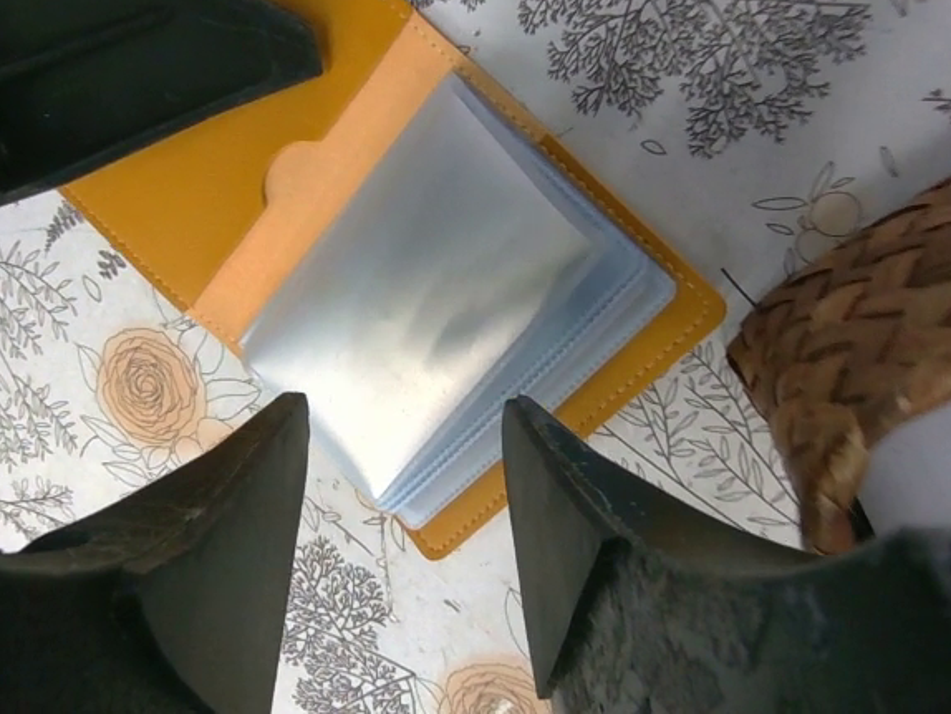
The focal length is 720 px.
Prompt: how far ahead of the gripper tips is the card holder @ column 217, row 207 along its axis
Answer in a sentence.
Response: Along the gripper's pointing direction, the card holder @ column 217, row 207 lies ahead of the fingertips by 0.070m.

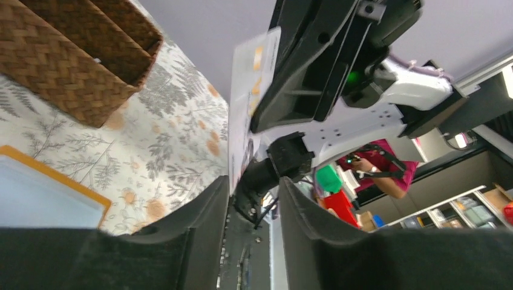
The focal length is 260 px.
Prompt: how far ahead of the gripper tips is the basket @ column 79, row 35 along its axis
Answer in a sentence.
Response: Along the gripper's pointing direction, the basket @ column 79, row 35 lies ahead of the fingertips by 0.234m.

